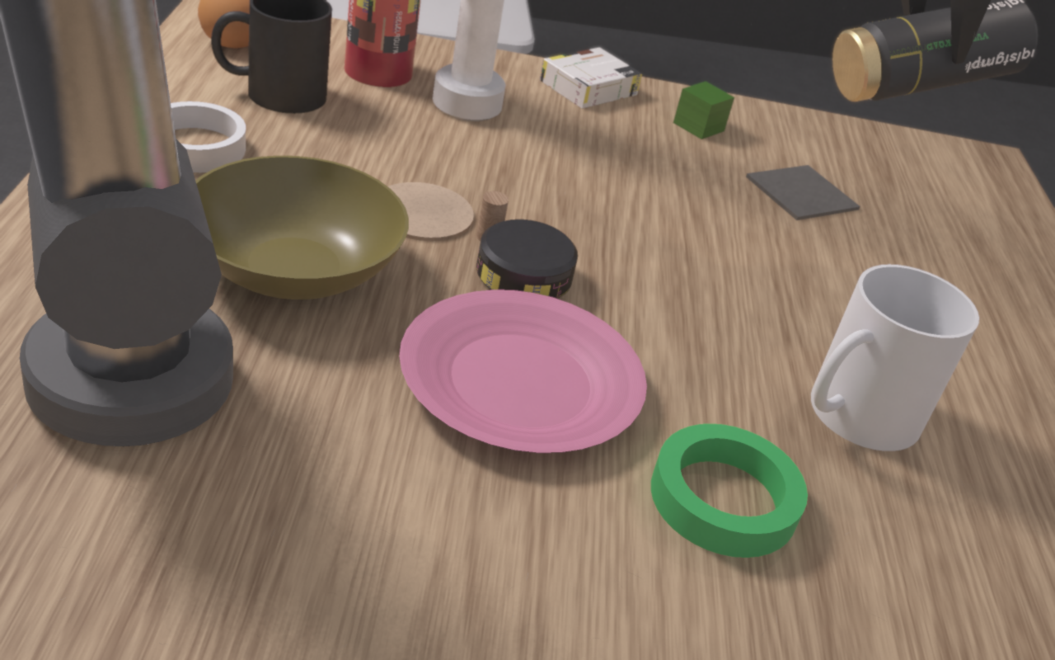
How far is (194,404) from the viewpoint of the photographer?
74.7 cm

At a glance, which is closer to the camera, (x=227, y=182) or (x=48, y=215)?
(x=48, y=215)

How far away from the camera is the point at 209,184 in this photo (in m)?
0.92

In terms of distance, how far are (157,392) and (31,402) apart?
0.09 meters

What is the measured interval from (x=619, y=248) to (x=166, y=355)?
449 millimetres

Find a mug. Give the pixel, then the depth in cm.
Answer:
(283,53), 109.6 cm

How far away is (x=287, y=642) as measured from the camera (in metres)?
0.64

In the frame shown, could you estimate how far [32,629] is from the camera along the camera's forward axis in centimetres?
62.3

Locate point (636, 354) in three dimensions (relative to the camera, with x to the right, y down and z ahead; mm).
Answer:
(90, 20, 915)

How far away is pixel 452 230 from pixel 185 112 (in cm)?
29.2

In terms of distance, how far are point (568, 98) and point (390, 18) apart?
22.4 centimetres

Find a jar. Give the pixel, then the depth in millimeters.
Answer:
(928,52), 860 millimeters

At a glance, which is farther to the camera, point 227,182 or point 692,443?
point 227,182

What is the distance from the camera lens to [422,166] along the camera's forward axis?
1.10 meters

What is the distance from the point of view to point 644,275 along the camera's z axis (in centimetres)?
101.0

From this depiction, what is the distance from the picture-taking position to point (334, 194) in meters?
0.97

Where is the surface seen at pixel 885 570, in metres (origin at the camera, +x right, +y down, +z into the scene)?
(0.247, 0.166, 0.769)

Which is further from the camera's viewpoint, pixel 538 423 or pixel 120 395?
pixel 538 423

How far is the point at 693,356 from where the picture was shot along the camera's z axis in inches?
36.44
